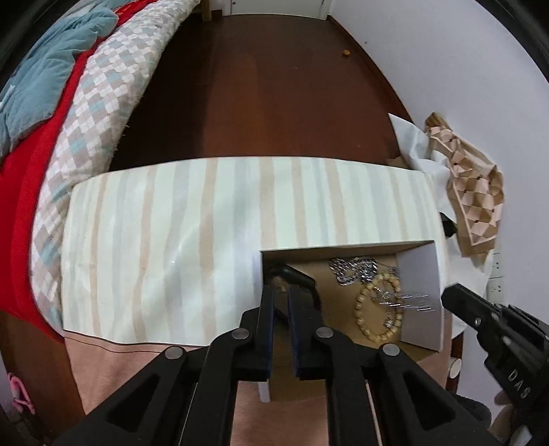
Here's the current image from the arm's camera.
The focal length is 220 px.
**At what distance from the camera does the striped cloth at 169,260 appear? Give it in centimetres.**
20.2cm

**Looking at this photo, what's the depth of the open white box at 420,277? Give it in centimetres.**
18.9cm

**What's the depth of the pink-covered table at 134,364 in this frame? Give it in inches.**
6.4in

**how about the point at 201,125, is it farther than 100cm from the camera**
nope

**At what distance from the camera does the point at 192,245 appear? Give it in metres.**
0.211m

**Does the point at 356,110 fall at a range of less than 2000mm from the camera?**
yep

